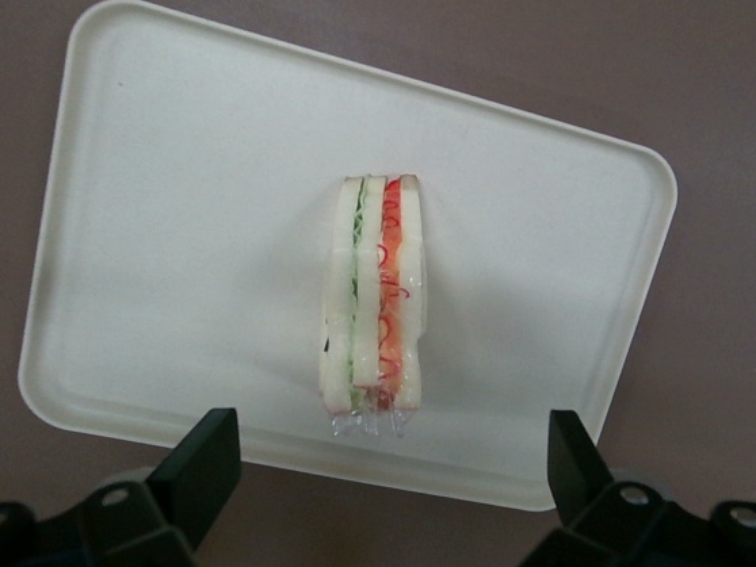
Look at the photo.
[INFO] the tray @ (209,140) real width: 268 mm.
[INFO] the tray @ (209,140) camera depth: 318 mm.
